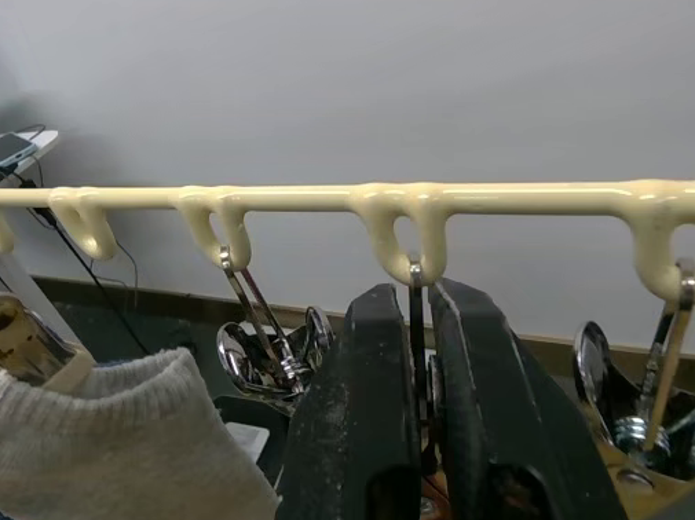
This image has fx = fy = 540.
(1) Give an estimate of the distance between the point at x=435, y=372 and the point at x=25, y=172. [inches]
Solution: Roughly 43.1 inches.
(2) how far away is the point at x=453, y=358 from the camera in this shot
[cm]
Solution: It's roughly 7.6 centimetres from the lens.
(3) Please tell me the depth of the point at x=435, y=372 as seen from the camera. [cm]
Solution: About 7.9 centimetres.
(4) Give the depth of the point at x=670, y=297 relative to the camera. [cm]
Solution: Approximately 10.1 centimetres.
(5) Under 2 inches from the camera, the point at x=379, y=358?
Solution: No
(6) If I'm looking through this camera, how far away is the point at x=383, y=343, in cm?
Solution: Estimated at 7.4 centimetres.
